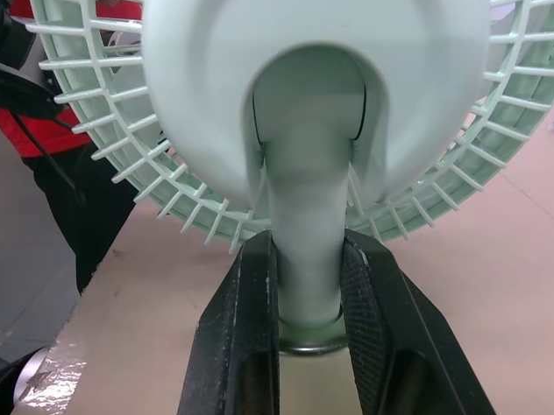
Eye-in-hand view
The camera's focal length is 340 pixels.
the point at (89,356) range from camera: 0.203 meters
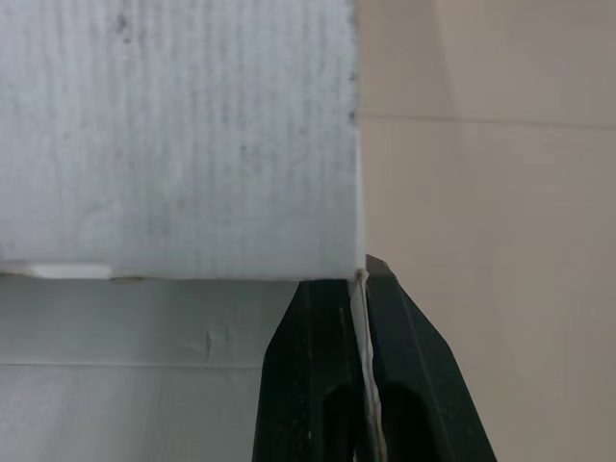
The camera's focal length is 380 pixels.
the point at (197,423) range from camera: 0.118 meters
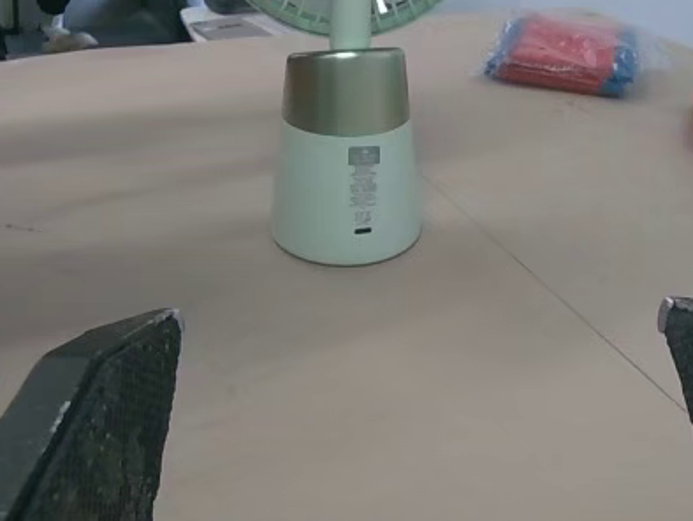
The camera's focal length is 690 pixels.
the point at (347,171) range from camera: 0.320 meters
